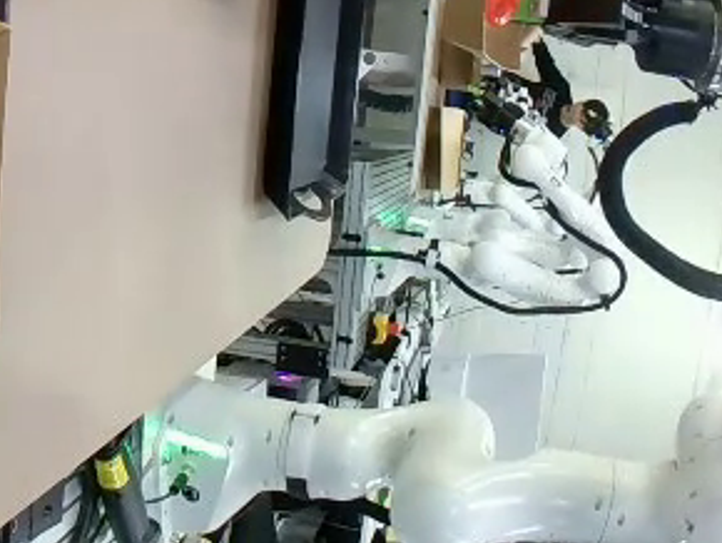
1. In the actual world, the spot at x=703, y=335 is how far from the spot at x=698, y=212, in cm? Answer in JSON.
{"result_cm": 68.3}
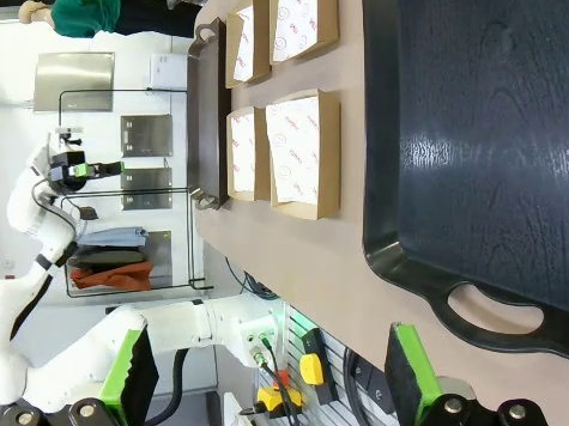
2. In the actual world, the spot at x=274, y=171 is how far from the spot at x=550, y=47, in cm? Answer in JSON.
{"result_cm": 40.0}
